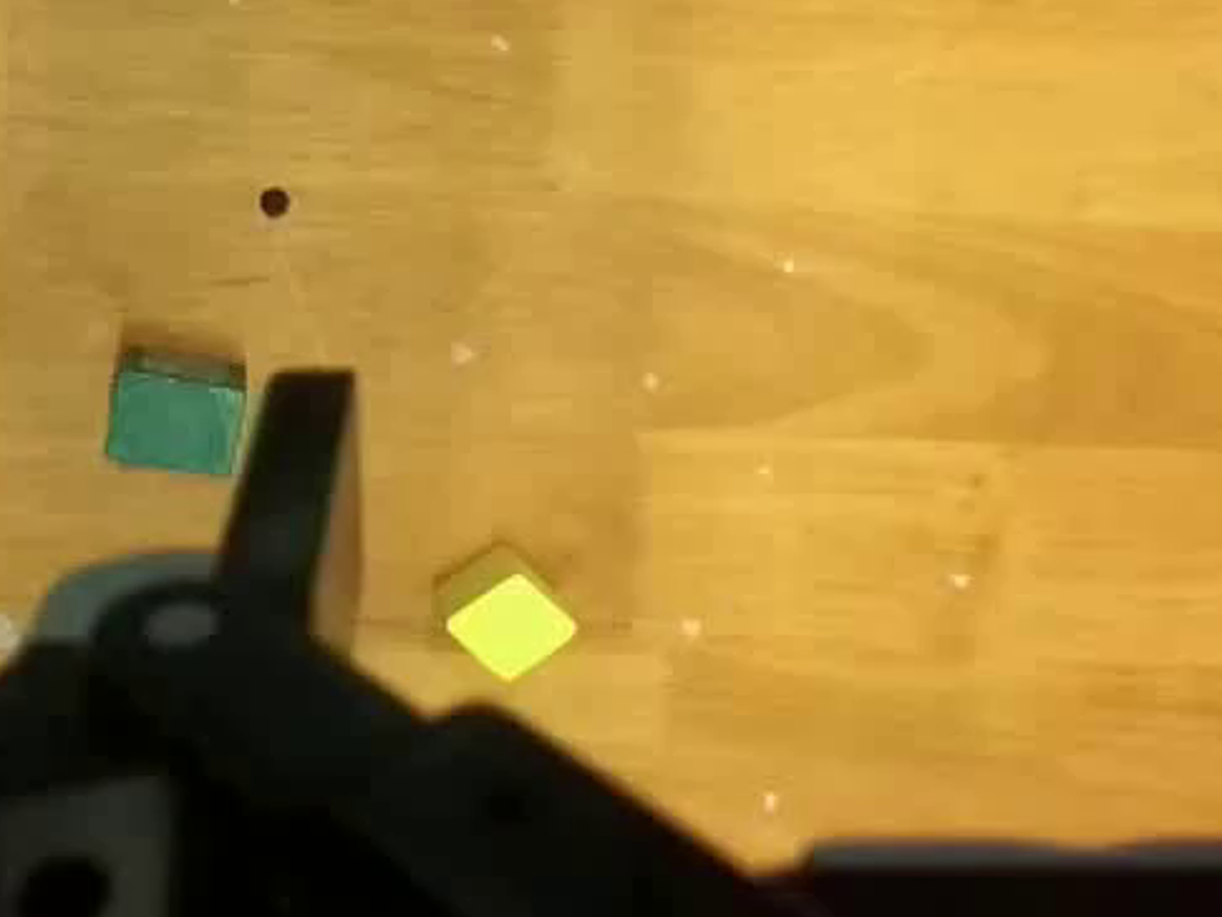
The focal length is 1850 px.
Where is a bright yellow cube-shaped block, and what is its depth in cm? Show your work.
Pixel: (502, 615)
Endpoints: (464, 565), (540, 663)
Size in pixels = √((540 - 464)² + (663 - 565)²) = 124 px
Real size ≈ 3.8 cm
Distance = focal length × real size / size in pixels = 1850 × 3.8 / 124 = 56.7 cm
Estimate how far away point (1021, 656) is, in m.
0.61
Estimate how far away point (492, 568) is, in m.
0.58
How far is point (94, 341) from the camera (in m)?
0.56
